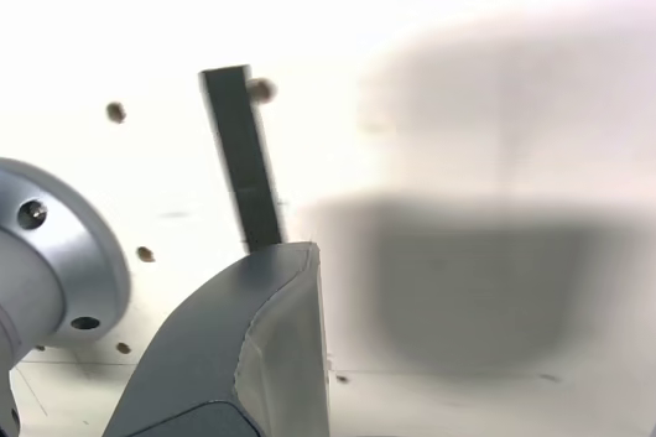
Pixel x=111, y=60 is zero centimetres above the table.
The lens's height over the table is eighteen centimetres.
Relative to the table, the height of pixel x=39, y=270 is three centimetres.
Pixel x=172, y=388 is thirteen centimetres above the table.
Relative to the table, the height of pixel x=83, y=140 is zero centimetres.
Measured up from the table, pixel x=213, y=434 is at fourteen centimetres.
